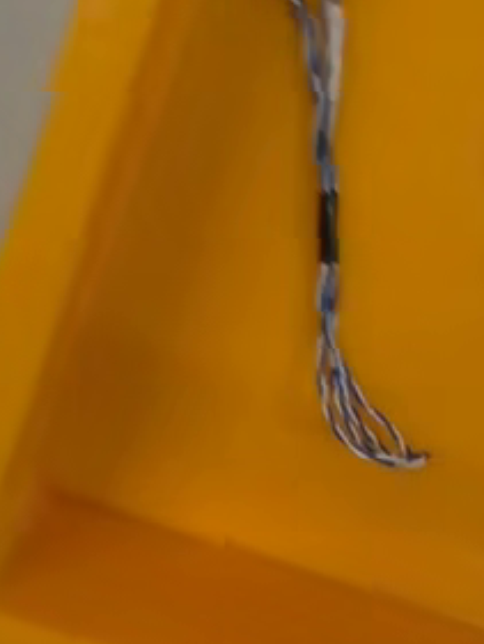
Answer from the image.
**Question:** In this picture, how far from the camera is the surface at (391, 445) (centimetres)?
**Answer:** 26.1cm.

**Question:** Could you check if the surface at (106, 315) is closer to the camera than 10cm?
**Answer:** Nope.

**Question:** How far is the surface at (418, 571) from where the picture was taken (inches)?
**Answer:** 10.7in.

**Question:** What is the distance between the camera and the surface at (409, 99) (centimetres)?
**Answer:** 24.2cm.

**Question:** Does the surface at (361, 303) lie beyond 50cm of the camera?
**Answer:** Nope.

